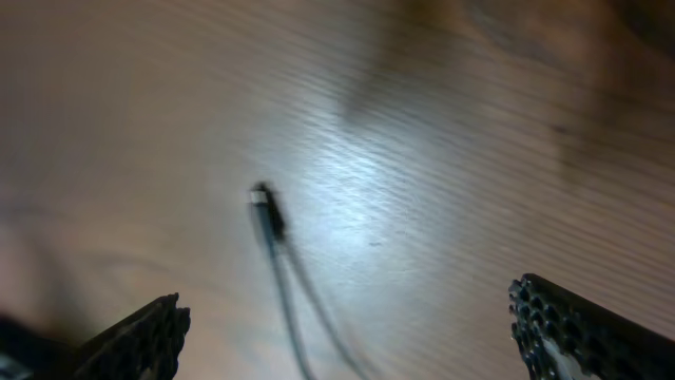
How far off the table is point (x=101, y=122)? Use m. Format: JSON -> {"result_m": 0.000}
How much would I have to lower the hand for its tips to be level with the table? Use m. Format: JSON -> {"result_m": 0.067}
